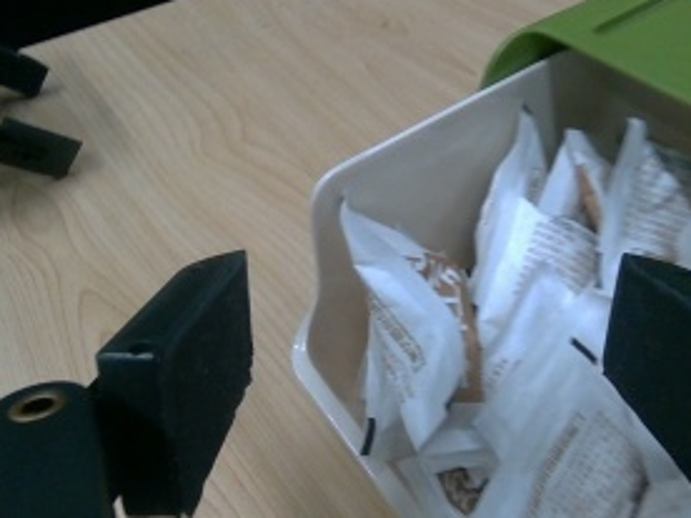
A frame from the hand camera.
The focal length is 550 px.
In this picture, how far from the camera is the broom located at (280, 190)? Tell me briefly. I'd need a view that shows the broom, and this one doesn't.
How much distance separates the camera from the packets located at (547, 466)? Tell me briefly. Somewhere near 13.6 cm.
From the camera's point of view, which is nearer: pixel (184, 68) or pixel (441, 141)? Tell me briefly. Pixel (441, 141) is in front.
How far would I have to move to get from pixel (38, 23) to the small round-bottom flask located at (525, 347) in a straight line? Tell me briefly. I don't see any small round-bottom flask in this image.
